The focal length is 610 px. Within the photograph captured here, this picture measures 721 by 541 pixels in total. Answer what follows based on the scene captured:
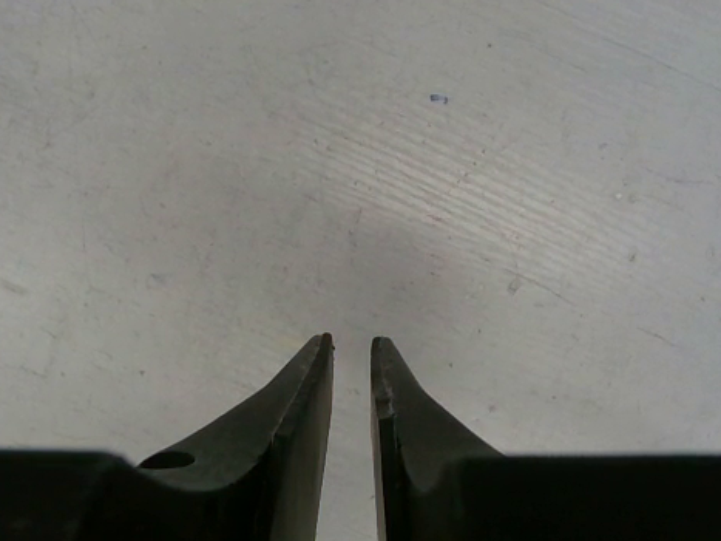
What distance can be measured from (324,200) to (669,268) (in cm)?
13.6

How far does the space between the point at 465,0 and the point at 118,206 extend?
156 mm

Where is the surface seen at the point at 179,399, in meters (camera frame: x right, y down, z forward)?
(-0.073, 0.052, 0.244)

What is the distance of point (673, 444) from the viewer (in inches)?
9.22

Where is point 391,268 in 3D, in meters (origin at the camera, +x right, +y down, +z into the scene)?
(0.012, -0.001, 0.236)

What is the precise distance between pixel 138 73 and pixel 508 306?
17.0 cm

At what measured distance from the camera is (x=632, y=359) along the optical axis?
23.3cm

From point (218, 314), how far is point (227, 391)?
0.031 metres

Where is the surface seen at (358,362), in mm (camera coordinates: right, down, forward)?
(-1, 36, 239)

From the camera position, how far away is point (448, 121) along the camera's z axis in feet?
0.761

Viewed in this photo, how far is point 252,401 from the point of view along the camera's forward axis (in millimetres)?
101

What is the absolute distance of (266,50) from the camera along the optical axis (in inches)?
9.22

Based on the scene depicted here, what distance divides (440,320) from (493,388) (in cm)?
3.4

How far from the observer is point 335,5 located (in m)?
0.232

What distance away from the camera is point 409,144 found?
23.3 centimetres

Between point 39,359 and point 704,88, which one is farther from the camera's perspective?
point 39,359

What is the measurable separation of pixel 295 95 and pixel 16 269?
13.2cm

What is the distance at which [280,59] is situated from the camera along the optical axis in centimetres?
23.4

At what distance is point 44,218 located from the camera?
0.243m
